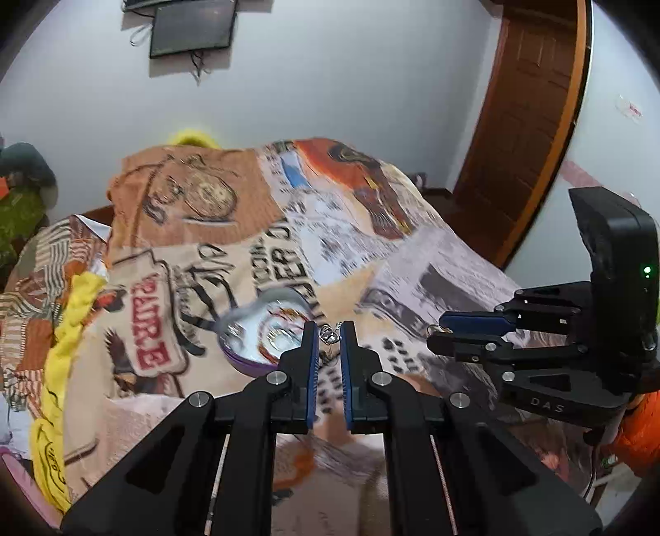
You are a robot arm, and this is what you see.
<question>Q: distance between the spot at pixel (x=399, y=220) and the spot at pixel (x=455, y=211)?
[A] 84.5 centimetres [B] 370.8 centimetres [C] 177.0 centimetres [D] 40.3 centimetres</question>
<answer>C</answer>
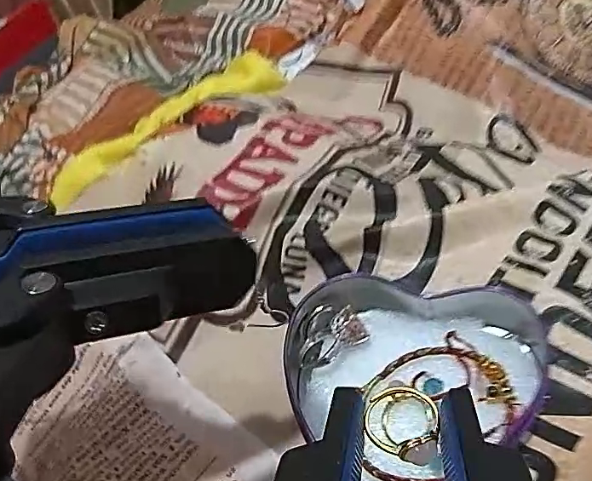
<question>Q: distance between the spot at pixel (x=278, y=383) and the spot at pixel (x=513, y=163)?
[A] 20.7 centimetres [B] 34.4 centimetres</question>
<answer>A</answer>
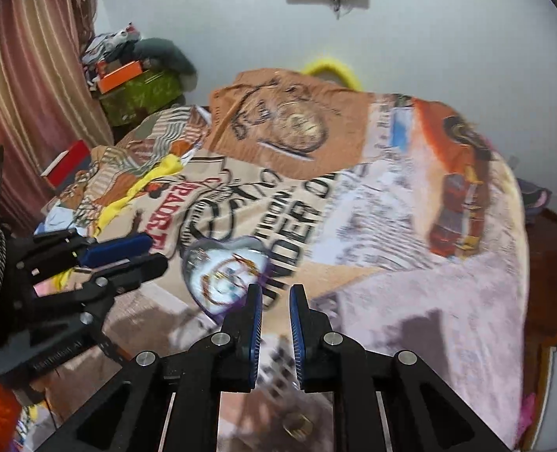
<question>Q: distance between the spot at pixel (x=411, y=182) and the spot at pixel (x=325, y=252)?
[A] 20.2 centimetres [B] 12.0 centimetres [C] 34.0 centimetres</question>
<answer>A</answer>
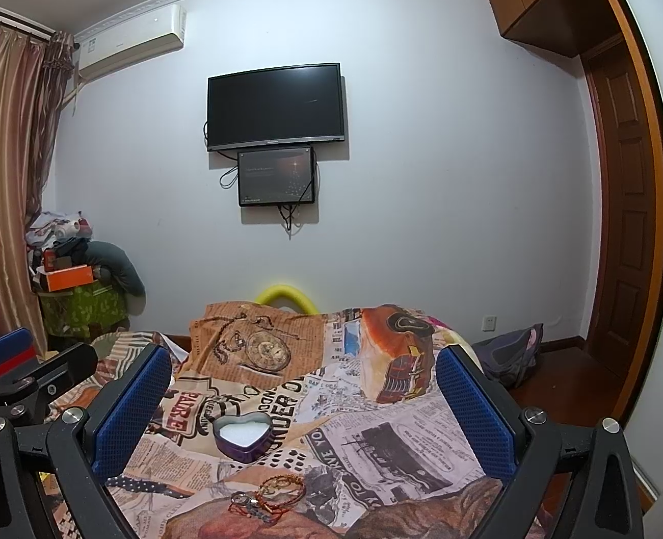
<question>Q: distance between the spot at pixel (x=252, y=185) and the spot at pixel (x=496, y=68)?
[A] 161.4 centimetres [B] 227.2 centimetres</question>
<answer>A</answer>
